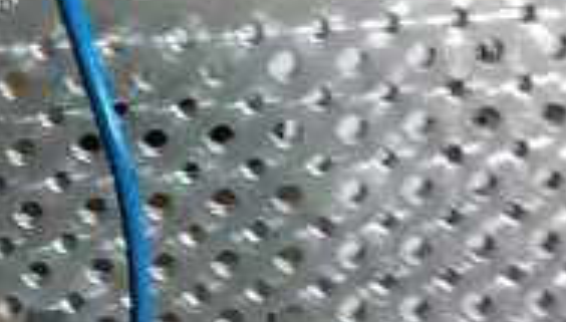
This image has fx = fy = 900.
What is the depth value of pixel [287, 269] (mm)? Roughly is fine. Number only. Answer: 289
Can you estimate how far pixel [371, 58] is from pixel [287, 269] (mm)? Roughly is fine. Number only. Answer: 70
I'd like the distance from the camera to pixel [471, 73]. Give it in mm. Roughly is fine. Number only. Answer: 283
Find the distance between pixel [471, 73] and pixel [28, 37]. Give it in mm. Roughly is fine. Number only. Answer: 131
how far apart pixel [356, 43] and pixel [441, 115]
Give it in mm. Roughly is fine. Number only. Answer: 34
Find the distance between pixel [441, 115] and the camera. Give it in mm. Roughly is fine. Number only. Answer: 285
